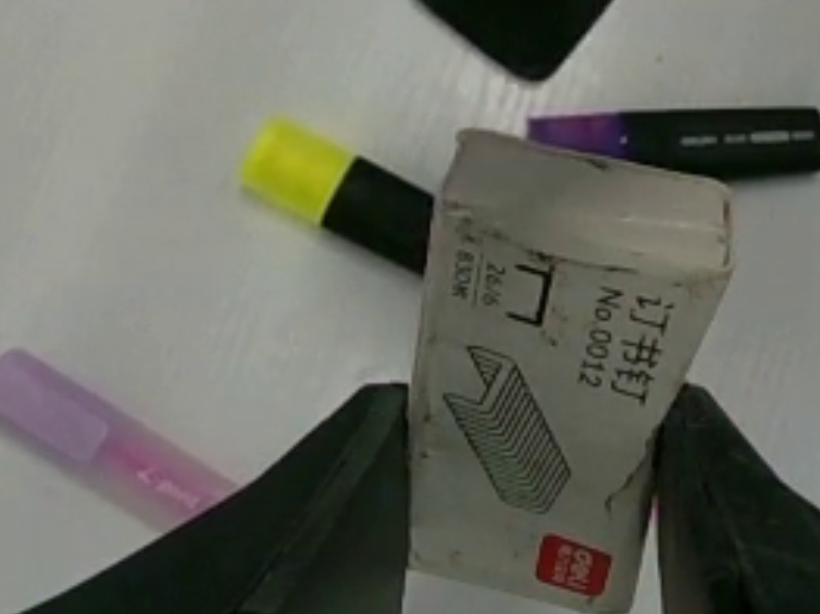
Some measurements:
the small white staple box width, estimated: 0.027 metres.
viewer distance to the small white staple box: 0.126 metres.
